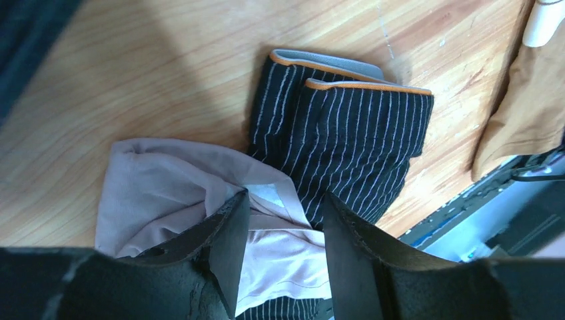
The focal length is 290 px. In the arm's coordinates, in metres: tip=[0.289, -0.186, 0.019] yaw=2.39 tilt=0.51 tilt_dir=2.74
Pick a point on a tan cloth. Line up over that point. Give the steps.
Tan cloth: pixel (536, 115)
Where the gripper would land: (284, 196)
Error right in the image ≈ 0.319 m
Error up in the image ≈ -0.048 m, ignoring height (the point only appears above the landing spot because of the viewpoint)
Image right, in the arm's axes = (cos(yaw), sin(yaw)) = (cos(2.39), sin(2.39)) = (-0.731, 0.683)
Image up, in the arm's axes = (-sin(yaw), cos(yaw)) = (-0.683, -0.731)
Move = error right × image right + error up × image up = 0.319 × (-0.731, 0.683) + (-0.048) × (-0.683, -0.731) = (-0.200, 0.253) m
New position = tip + move = (0.289, -0.186) + (-0.200, 0.253) = (0.089, 0.067) m
Length of the move = √((-0.200)² + 0.253²) = 0.323 m
Lined up before moving (within 0.02 m)? 0.323 ≥ 0.02, so no
